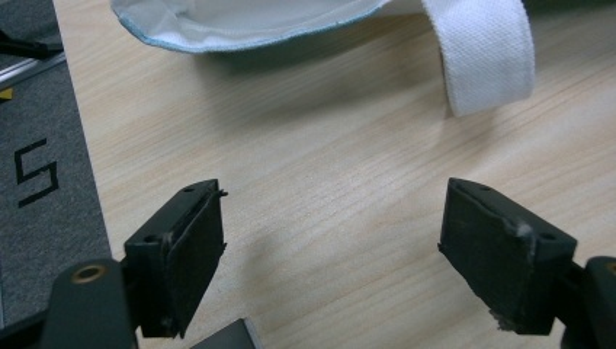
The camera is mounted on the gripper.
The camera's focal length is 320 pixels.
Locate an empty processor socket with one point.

No empty processor socket in view

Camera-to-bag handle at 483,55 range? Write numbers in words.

One hundred sixteen millimetres

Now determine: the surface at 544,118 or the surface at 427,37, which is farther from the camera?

The surface at 427,37

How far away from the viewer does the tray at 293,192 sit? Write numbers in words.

No tray visible

